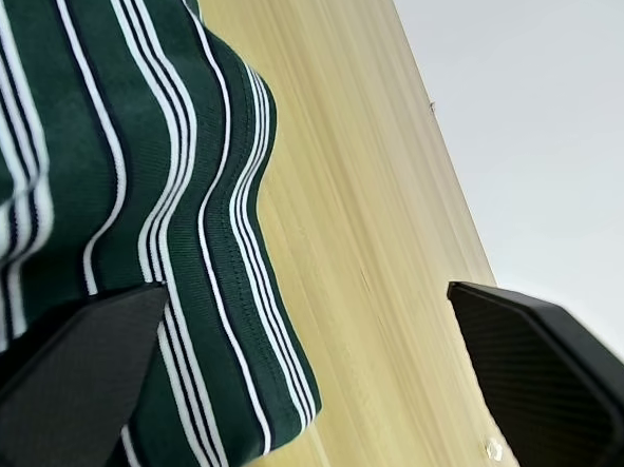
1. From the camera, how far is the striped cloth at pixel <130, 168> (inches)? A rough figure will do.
roughly 4 in
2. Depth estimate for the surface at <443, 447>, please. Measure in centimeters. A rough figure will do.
roughly 22 cm
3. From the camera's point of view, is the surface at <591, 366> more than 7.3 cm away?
no
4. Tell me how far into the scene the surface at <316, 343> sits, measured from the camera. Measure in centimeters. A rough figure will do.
roughly 15 cm
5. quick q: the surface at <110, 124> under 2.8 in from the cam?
no
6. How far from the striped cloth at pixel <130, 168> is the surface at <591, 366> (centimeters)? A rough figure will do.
roughly 12 cm
